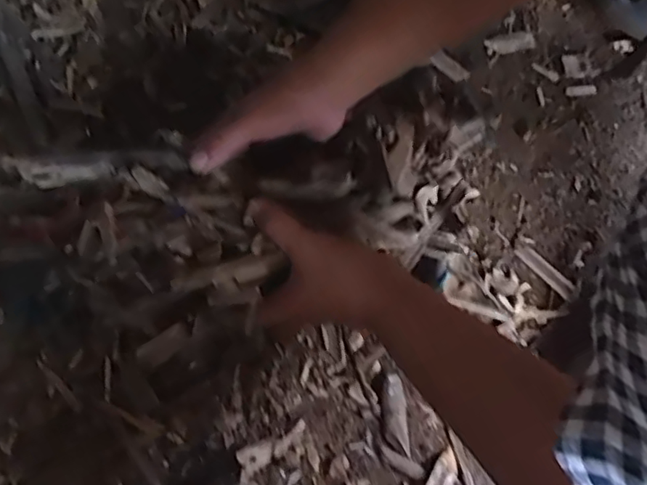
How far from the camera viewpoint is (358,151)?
461 millimetres

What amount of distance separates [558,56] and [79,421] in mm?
563

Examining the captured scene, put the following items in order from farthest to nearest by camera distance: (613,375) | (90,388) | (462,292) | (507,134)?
(507,134), (462,292), (90,388), (613,375)

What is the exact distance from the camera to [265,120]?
0.418 m

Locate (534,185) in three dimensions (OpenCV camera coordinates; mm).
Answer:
(203, -55, 566)

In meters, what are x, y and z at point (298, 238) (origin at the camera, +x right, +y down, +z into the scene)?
(-0.016, -0.003, 0.378)

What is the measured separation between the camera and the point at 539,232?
55.5 cm

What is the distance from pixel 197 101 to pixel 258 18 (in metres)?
0.110

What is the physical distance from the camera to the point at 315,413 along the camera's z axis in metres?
0.497

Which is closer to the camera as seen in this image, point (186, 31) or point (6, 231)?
point (6, 231)

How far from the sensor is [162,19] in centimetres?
58.4

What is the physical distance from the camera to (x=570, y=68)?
599 mm

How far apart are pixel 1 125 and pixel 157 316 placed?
10.84 inches

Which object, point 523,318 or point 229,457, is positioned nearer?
point 229,457

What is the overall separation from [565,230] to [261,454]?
0.346 meters

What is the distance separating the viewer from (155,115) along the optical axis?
549 mm

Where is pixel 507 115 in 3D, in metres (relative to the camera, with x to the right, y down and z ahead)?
(0.183, -0.126, 0.583)

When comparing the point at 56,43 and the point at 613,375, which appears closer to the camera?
the point at 613,375

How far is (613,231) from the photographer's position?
0.557 metres

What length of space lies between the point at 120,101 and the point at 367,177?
25.2 cm

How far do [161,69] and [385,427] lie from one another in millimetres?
397

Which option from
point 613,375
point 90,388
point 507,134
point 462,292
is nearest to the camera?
point 613,375

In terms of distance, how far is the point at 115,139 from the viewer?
0.529 meters
